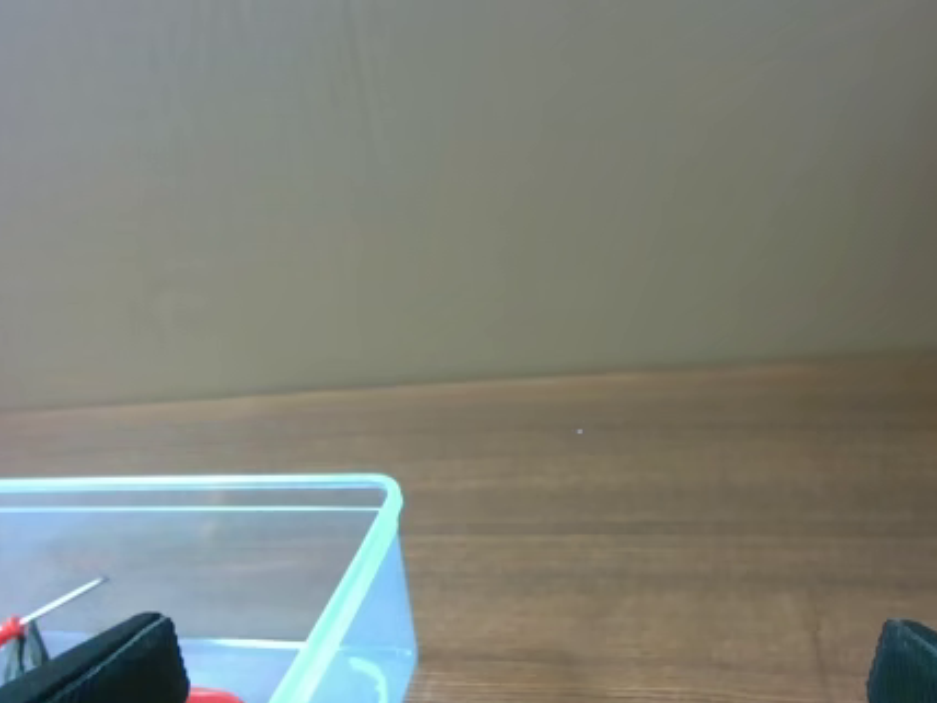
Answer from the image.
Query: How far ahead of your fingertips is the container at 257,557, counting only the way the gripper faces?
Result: 0.214 metres.
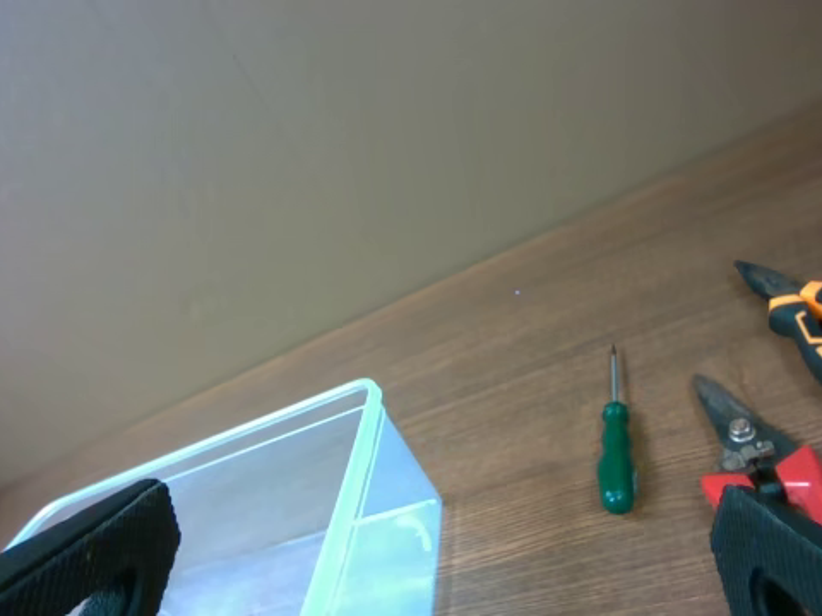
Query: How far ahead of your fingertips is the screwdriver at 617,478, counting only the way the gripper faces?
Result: 0.150 metres.
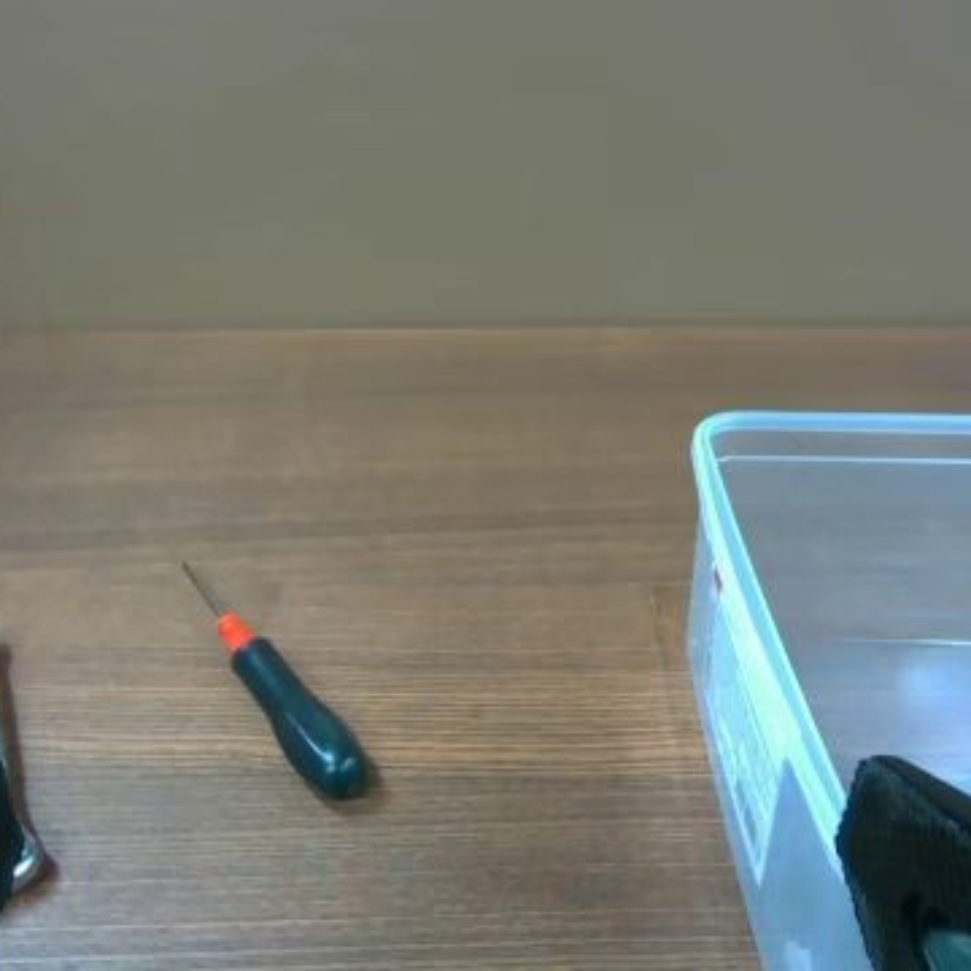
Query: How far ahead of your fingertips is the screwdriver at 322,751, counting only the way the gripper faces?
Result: 0.153 metres.
